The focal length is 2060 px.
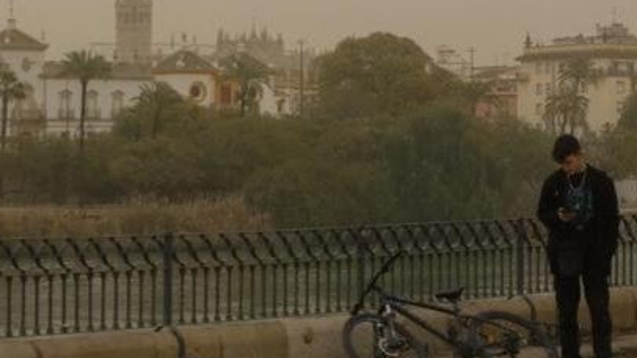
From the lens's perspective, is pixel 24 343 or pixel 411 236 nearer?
pixel 24 343

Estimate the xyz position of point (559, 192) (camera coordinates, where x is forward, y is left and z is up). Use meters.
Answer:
(12.78, -1.48, -0.08)

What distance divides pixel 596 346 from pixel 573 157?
1.15m

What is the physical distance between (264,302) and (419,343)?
1.11 metres

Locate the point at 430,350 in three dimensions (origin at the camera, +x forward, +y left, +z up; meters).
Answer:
(13.16, -0.71, -1.09)

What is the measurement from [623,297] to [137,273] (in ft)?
14.1

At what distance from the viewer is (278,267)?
13.2 meters

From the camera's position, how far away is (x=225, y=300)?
1326cm

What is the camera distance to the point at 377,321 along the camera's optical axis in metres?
12.5

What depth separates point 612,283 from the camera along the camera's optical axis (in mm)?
15738

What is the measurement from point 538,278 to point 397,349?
2.92 metres

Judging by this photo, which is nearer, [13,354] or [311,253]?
[13,354]

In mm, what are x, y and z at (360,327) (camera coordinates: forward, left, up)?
(12627, -254, -905)

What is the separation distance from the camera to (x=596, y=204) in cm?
1273

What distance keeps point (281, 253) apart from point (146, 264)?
113 centimetres

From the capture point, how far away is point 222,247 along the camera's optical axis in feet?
41.8

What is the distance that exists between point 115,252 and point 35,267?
0.61 meters

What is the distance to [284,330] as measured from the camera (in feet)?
41.7

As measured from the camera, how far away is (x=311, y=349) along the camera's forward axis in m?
12.8

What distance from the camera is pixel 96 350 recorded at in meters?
11.6
